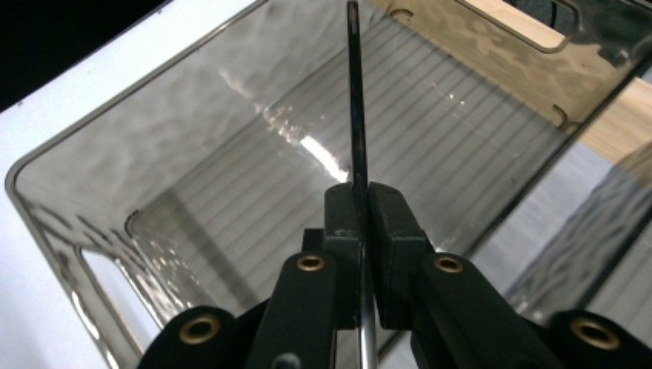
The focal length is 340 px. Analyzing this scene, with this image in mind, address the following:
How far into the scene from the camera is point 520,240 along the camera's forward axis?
18.8cm

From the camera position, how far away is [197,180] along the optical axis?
21.5 centimetres

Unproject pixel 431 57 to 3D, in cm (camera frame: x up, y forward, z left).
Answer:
(9.1, 23.9, -7.6)

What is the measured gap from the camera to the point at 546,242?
0.186m

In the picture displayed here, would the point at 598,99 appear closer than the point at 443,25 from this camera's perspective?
Yes

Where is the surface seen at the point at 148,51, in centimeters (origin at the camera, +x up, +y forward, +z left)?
(10.4, 26.1, 13.9)

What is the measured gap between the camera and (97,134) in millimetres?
154

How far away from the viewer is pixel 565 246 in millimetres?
186

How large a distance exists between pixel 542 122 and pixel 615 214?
0.222 ft

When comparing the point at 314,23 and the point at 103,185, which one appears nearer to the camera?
the point at 103,185

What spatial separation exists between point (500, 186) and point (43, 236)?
0.225m

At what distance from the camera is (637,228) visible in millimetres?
188

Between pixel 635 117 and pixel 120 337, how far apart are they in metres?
0.292

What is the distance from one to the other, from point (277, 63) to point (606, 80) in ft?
0.612

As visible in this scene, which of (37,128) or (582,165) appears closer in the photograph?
(582,165)

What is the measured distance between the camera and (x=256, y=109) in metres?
0.224

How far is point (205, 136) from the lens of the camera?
206mm

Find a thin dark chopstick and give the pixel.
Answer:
[354,99]
